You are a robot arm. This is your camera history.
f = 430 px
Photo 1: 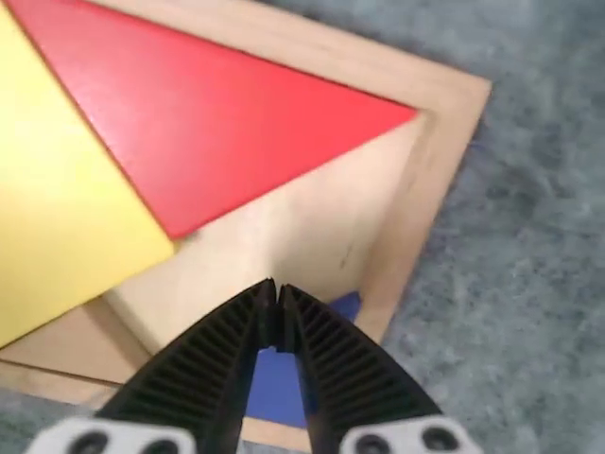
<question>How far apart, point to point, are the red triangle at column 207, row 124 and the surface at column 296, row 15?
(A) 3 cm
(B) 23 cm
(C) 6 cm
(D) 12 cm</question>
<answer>A</answer>
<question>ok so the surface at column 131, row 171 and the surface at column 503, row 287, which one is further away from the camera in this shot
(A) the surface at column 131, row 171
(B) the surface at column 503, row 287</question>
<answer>B</answer>
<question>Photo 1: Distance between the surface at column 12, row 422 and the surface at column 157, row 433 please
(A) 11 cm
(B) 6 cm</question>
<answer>A</answer>
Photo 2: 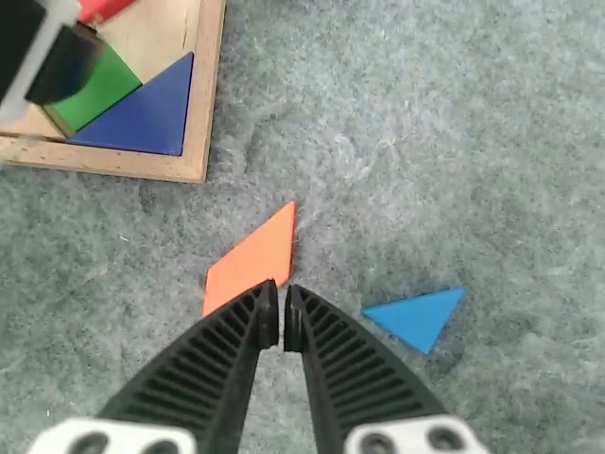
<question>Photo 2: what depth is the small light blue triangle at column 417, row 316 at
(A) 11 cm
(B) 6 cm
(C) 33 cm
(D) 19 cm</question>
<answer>D</answer>
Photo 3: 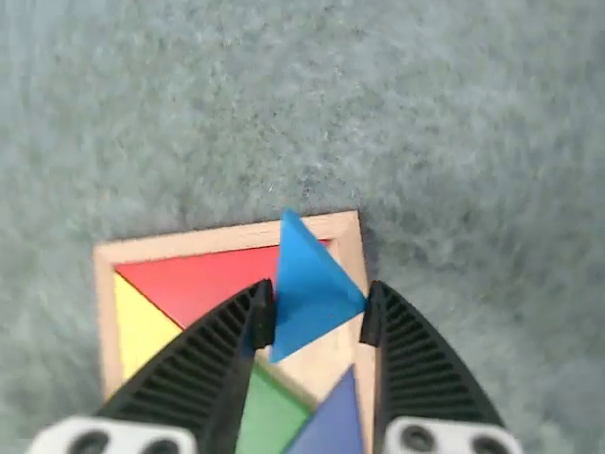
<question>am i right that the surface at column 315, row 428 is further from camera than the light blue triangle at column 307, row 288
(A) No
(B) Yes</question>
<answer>B</answer>
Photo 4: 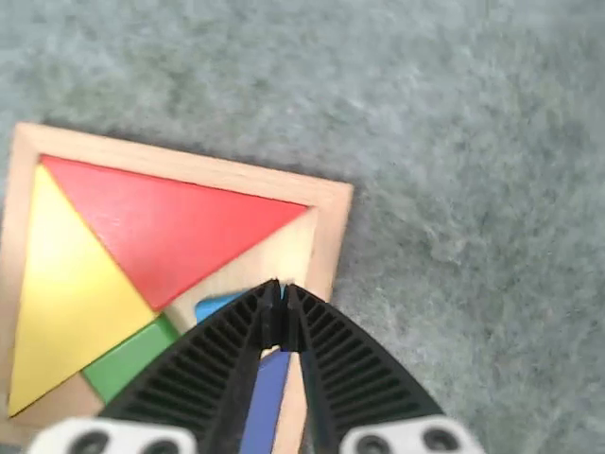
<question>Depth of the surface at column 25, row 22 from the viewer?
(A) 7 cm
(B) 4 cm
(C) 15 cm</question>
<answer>C</answer>
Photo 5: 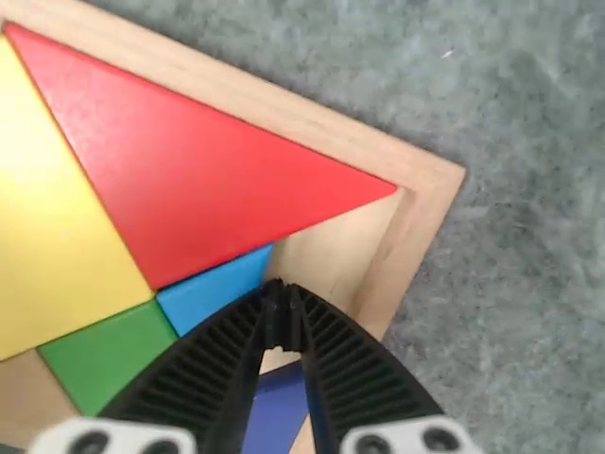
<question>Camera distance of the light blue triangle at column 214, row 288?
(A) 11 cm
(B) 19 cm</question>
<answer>A</answer>
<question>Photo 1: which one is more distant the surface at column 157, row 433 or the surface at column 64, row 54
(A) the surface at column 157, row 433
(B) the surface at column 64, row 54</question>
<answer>B</answer>
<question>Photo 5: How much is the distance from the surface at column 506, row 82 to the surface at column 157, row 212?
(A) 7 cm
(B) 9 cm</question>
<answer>B</answer>
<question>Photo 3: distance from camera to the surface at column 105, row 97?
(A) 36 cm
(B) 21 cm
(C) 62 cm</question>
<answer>B</answer>
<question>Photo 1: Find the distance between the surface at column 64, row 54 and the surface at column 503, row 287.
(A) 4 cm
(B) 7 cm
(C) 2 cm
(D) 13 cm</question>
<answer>D</answer>
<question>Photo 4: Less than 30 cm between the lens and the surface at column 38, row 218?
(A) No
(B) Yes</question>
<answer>B</answer>
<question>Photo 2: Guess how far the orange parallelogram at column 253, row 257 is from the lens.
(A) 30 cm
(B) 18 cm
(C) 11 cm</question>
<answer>B</answer>
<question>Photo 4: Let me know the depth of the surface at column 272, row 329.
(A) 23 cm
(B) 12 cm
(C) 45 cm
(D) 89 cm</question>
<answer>B</answer>
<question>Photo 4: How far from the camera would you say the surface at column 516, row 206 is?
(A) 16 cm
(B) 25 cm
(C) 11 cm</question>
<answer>A</answer>
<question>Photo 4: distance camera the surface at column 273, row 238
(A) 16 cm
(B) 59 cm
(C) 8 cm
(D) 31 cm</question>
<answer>A</answer>
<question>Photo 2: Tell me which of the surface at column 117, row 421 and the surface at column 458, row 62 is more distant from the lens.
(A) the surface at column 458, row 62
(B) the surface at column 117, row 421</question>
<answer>A</answer>
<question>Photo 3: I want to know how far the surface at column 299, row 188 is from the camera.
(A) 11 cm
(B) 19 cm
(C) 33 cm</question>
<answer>B</answer>
